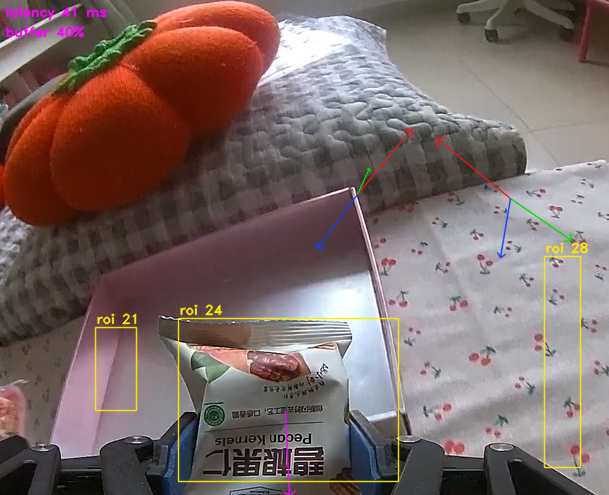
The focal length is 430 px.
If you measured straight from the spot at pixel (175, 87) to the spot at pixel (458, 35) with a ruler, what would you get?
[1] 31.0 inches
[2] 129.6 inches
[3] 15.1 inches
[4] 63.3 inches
[4]
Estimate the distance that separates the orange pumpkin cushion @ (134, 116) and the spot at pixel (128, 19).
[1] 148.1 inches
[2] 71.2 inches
[2]
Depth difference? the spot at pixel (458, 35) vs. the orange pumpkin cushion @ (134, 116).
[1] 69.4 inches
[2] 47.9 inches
[2]
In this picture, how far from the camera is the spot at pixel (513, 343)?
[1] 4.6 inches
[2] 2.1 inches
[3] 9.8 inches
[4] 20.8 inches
[3]
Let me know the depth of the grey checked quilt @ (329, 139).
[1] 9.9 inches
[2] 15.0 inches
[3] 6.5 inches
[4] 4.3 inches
[2]
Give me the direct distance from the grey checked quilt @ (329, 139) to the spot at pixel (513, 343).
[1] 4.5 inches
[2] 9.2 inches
[2]
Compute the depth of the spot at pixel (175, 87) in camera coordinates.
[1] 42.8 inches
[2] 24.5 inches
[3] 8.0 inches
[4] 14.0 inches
[4]
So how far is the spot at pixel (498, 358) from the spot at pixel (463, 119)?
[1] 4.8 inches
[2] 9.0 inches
[2]
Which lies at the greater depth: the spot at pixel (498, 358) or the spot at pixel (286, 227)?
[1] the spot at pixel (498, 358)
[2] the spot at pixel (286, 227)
[2]
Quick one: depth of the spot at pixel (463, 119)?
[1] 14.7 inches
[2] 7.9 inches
[1]
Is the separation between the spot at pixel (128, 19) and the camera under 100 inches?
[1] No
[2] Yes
[2]
